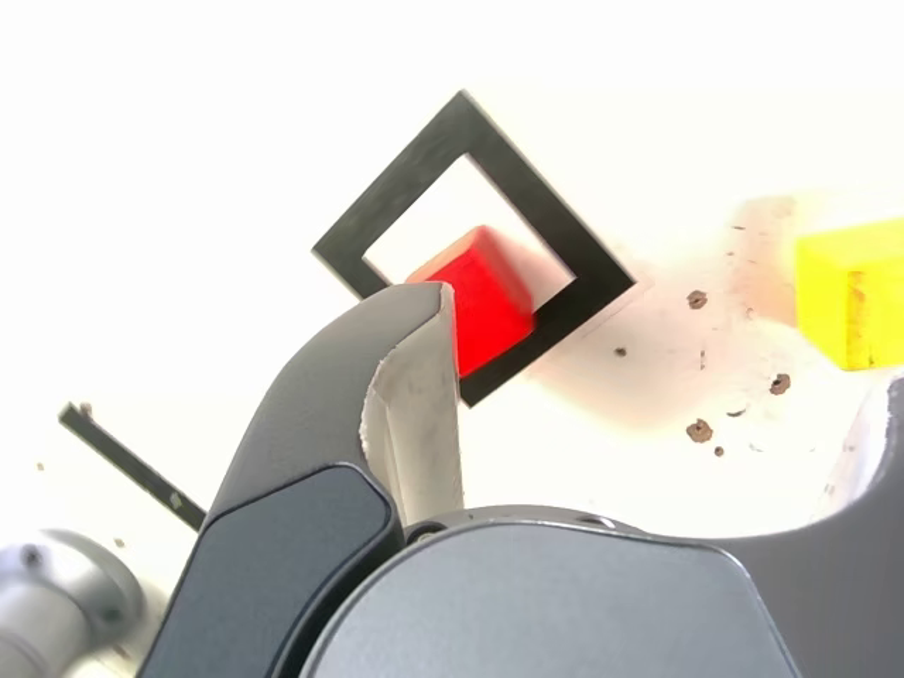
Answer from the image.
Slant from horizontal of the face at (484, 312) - 2°
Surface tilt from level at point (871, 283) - 2°
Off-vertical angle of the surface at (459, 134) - 90°
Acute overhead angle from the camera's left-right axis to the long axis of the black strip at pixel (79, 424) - 45°
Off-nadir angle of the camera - 25°
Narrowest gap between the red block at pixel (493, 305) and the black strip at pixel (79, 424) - 20.8 cm
